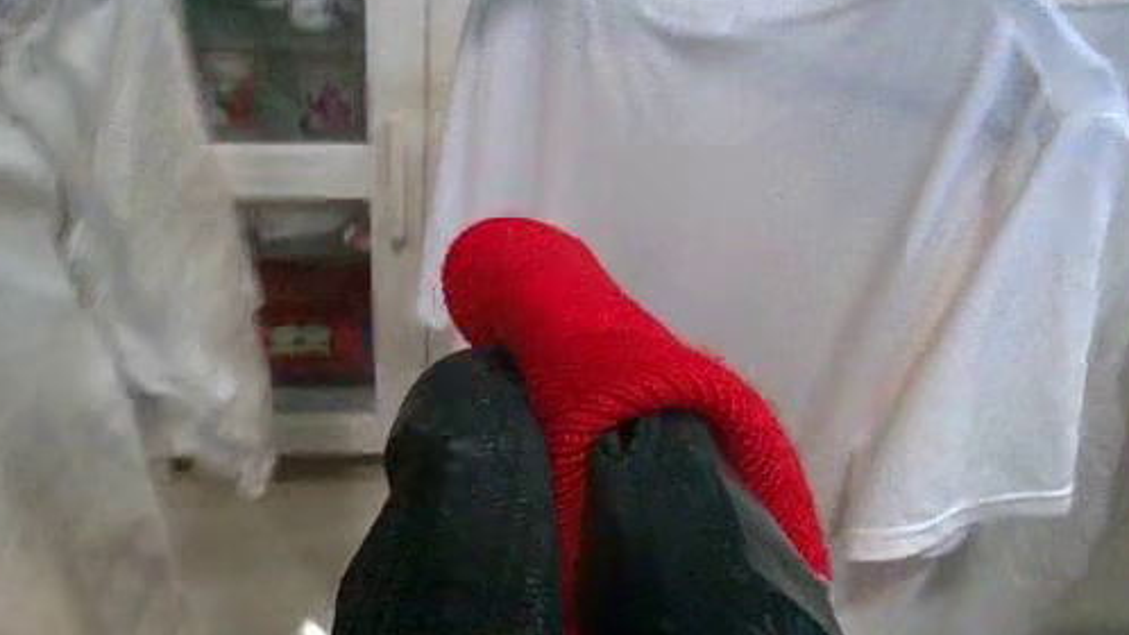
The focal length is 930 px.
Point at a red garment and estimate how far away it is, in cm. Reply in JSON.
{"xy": [524, 282], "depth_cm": 8.9}
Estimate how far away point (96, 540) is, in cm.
47.2
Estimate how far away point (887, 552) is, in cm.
43.6
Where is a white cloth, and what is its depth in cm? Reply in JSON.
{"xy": [846, 173], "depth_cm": 43.1}
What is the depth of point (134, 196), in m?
0.508
